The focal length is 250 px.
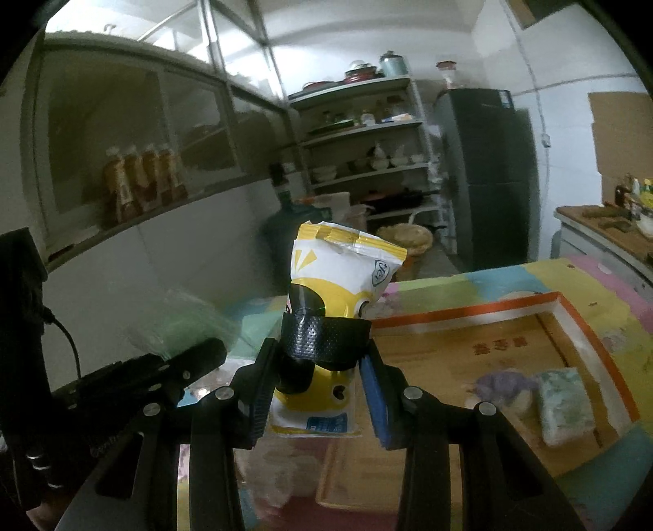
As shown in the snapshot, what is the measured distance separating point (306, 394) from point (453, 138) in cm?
200.7

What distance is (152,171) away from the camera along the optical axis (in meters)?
0.49

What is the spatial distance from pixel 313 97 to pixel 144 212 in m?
1.72

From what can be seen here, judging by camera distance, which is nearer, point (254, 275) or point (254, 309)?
point (254, 309)

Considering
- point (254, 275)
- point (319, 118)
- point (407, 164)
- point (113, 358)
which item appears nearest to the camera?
point (113, 358)

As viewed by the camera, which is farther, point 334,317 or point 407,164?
point 407,164

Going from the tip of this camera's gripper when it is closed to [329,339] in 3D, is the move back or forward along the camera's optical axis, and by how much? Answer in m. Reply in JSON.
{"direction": "back", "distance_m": 0.025}

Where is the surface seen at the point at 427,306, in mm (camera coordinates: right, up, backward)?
(163, -41, -359)

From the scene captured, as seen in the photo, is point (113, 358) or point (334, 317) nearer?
point (334, 317)

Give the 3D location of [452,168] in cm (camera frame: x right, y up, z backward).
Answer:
(107.3, 90.6, -170.4)

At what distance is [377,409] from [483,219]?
1.98 metres

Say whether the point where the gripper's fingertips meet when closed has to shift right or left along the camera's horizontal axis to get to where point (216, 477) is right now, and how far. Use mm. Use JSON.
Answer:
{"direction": "left", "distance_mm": 26}

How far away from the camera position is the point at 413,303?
1.241 ft

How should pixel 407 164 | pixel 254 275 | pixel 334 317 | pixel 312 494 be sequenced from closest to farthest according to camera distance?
pixel 334 317
pixel 312 494
pixel 254 275
pixel 407 164

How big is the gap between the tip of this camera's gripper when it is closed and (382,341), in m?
0.20

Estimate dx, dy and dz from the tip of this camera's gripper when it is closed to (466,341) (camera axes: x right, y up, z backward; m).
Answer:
(0.176, -0.039, -0.134)

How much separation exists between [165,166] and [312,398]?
699 millimetres

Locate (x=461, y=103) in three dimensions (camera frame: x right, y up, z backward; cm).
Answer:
(96.3, 120.0, -120.7)

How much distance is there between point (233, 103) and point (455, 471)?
150.3 cm

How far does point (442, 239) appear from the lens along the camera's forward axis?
77.54 inches

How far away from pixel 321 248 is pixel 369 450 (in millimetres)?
184

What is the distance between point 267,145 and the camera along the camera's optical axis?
1502 millimetres

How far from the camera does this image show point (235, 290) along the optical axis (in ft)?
2.69

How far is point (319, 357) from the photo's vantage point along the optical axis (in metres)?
0.10

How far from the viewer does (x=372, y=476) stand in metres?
0.16

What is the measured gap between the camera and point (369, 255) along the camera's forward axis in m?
0.12

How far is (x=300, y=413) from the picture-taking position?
0.11 metres
